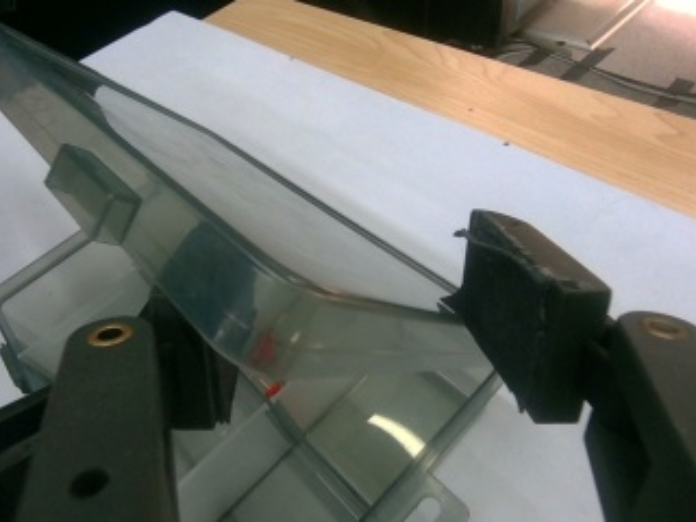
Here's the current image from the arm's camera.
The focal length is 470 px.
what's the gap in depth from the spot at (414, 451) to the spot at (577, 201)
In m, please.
0.065
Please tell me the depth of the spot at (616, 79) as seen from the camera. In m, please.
1.396
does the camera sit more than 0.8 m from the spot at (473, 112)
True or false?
False
